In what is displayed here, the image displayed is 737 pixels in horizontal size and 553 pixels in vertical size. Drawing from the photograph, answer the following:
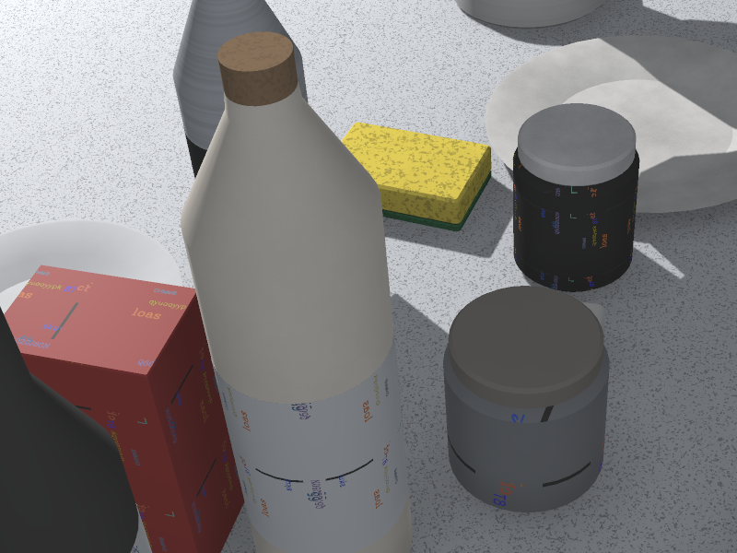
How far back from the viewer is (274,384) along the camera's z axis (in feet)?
1.80

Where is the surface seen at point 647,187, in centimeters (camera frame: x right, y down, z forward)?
(20.1, -6.4, 88.9)

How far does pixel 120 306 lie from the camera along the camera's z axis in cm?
60.4

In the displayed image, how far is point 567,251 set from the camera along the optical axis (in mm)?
794

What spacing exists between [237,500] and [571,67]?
19.45 inches

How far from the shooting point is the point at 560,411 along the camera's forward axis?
63.6cm

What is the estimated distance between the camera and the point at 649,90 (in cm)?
98.9

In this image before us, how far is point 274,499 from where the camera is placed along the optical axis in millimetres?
607

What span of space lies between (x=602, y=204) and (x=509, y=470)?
0.20m

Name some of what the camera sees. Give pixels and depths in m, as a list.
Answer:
- sponge (422, 173): 0.889 m
- jar (575, 196): 0.764 m
- bottle (298, 315): 0.520 m
- box (139, 394): 0.577 m

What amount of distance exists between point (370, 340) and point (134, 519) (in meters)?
0.13

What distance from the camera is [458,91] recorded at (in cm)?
101.8

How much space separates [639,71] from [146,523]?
0.57 m

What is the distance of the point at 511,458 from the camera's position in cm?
65.5

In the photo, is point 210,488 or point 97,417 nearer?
point 97,417

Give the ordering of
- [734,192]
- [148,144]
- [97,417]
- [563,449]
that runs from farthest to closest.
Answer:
1. [148,144]
2. [734,192]
3. [563,449]
4. [97,417]

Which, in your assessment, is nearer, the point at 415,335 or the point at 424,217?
the point at 415,335

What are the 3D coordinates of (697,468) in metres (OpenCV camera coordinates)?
(0.188, 0.110, 0.704)
